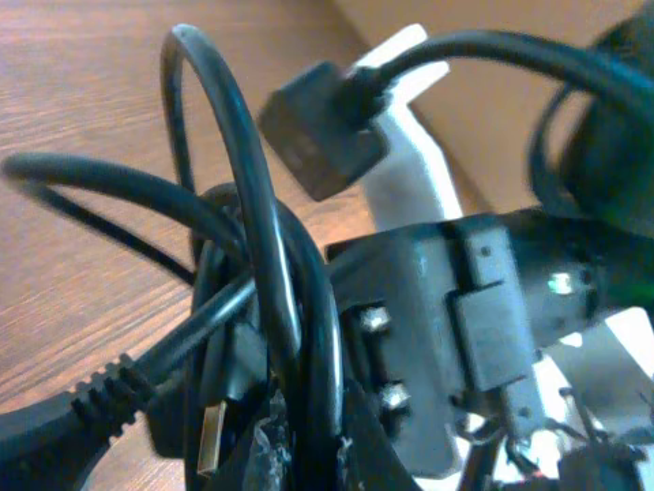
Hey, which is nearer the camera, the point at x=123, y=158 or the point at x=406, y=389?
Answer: The point at x=406, y=389.
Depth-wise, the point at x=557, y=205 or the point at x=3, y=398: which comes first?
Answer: The point at x=557, y=205.
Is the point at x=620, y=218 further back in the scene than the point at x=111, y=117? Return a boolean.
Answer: False
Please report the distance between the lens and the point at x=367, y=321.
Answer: 12.1 cm.
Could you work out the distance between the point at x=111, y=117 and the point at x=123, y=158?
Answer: 4.4 cm.
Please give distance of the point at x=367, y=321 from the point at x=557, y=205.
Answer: 9.6 cm.
